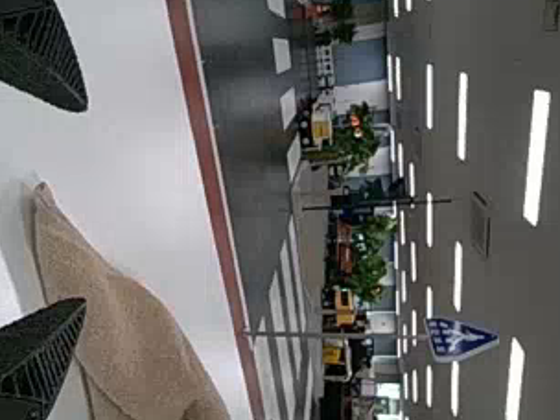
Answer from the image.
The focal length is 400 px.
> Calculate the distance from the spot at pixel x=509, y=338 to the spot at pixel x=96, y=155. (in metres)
That's roughly 5.67m.
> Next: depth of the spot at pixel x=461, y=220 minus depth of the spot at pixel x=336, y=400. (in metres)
Approximately -2.31m.
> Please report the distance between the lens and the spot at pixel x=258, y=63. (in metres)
The depth is 5.17m.
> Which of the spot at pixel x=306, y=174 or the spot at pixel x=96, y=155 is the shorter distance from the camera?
The nearer one is the spot at pixel x=96, y=155.
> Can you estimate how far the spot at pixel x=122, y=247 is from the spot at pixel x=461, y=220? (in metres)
Roughly 7.00m.
